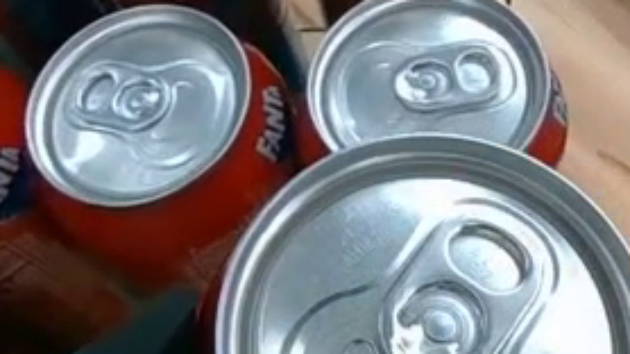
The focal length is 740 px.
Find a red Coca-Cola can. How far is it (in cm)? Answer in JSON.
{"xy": [436, 350], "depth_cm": 8.5}
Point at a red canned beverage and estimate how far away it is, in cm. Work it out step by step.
Pixel: (159, 100)
Edges: (76, 241), (234, 37)
Size in pixels = √((234 - 76)² + (241 - 37)²) = 258 px
True size ≈ 6.0 cm
Distance from the camera = focal length × true size / size in pixels = 740 × 6.0 / 258 = 17.2 cm
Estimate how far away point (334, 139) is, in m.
0.16
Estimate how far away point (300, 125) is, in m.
0.17
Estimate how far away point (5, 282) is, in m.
0.20
